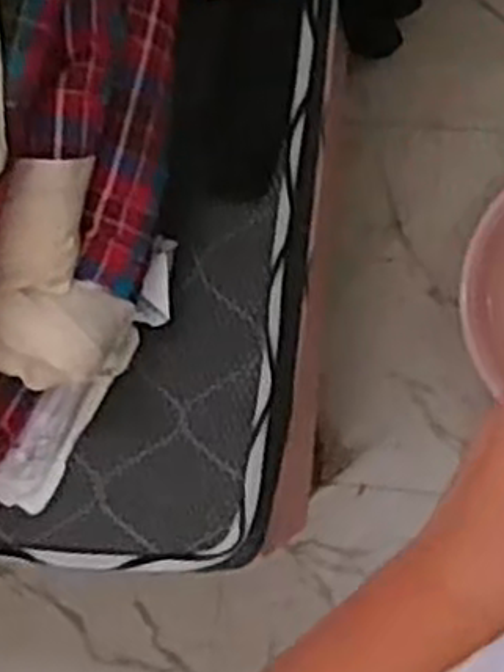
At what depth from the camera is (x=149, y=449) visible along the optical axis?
1089 mm

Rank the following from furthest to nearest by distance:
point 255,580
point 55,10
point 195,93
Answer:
point 255,580
point 195,93
point 55,10

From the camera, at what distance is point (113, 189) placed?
960mm

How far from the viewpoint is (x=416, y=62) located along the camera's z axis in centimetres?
136.4

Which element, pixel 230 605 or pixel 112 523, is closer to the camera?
pixel 112 523

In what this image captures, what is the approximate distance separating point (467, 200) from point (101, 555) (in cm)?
66.0

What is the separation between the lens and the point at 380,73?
1352mm

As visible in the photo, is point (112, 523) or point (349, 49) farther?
point (349, 49)

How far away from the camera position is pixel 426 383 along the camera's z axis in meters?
1.440

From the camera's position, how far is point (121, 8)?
902mm

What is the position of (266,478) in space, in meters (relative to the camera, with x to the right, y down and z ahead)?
(0.016, 0.138, 1.082)

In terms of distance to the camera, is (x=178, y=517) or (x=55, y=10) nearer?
(x=55, y=10)

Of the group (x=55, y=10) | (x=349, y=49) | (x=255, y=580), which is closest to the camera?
(x=55, y=10)

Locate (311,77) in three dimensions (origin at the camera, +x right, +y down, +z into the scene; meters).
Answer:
(0.059, -0.258, 1.068)

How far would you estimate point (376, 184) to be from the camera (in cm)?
138.5

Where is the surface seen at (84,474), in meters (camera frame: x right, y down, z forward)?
(-0.162, 0.135, 1.108)

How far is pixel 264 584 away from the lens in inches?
57.44

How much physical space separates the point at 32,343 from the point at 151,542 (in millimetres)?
243

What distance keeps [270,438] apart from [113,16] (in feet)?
1.398

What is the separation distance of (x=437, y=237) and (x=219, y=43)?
0.472 m

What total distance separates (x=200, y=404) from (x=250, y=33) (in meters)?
0.364

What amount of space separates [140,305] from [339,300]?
0.430 meters

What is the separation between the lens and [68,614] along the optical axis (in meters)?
1.506
